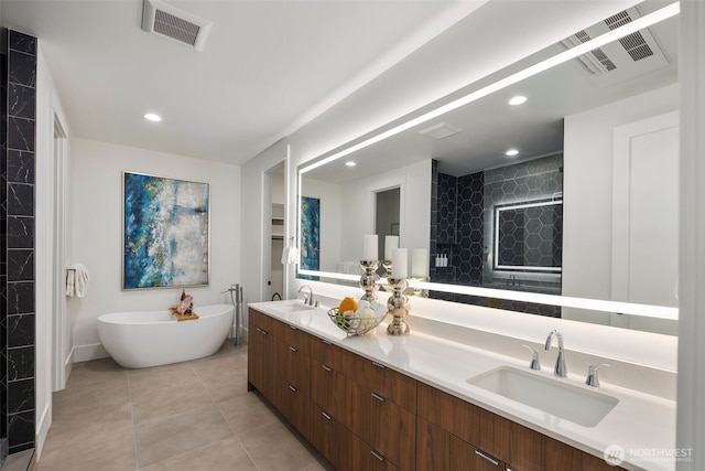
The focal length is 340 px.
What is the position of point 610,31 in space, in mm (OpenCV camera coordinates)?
(1040, -820, 1349)

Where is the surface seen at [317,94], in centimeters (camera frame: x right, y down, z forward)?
(-28, -114, 270)

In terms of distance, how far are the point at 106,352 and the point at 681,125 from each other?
522 centimetres

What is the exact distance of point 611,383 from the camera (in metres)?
1.30

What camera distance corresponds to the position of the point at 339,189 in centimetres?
291

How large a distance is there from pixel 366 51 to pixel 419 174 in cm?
84

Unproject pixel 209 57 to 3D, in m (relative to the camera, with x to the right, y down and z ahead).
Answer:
(-0.95, -1.18, 2.23)

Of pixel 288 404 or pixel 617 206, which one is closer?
pixel 617 206

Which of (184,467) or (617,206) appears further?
(184,467)

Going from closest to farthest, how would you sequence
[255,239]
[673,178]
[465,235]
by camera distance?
[673,178]
[465,235]
[255,239]

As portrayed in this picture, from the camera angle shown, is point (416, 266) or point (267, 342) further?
point (267, 342)

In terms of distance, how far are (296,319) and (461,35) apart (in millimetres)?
2072

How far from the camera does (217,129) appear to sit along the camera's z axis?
3.52 m

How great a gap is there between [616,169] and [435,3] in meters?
1.16

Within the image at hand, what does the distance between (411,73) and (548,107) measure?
87cm

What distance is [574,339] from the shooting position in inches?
57.1

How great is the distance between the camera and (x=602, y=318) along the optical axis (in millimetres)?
1384

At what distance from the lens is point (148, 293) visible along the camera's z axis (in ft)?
14.1

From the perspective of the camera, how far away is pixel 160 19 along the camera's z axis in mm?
1864

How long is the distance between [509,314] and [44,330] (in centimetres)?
286

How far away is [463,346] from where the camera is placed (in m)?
1.79

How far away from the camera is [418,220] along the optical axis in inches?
87.1

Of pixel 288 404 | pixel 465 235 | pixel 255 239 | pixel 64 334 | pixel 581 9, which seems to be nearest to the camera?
pixel 581 9
